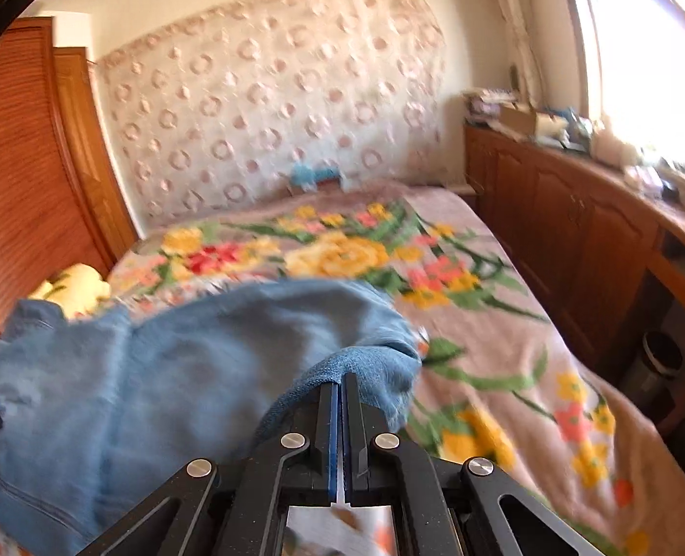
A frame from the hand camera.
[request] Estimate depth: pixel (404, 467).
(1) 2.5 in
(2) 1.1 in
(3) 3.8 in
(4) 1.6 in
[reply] 1
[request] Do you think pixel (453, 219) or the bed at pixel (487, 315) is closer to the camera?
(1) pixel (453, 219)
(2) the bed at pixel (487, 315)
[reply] 2
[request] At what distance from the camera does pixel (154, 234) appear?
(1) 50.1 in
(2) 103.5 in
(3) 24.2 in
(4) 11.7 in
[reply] 1
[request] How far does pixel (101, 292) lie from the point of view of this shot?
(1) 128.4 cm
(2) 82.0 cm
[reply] 2
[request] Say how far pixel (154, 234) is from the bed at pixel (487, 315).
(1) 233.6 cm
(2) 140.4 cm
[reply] 2
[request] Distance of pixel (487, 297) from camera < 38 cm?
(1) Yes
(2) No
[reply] 2
